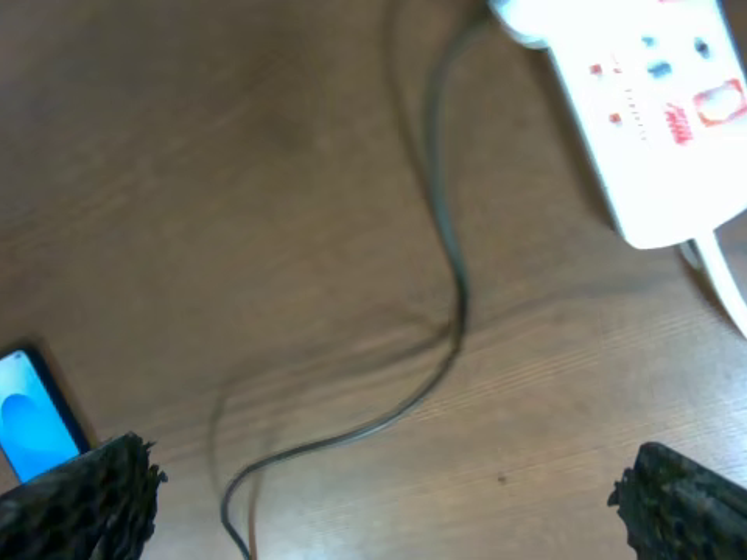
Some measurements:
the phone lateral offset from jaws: Left by 27.5 cm.
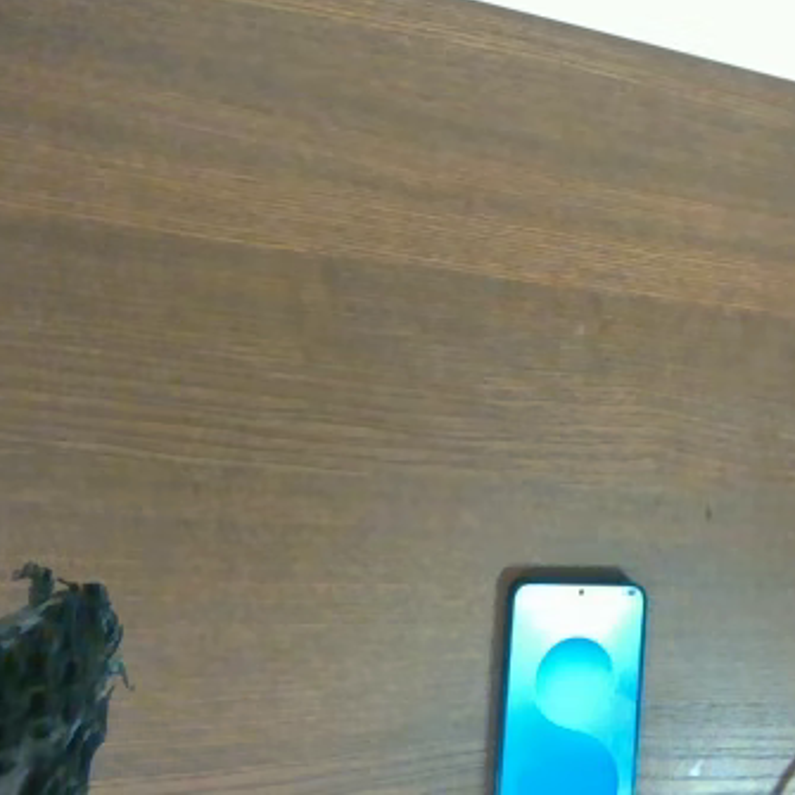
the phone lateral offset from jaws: Right by 4.7 cm.
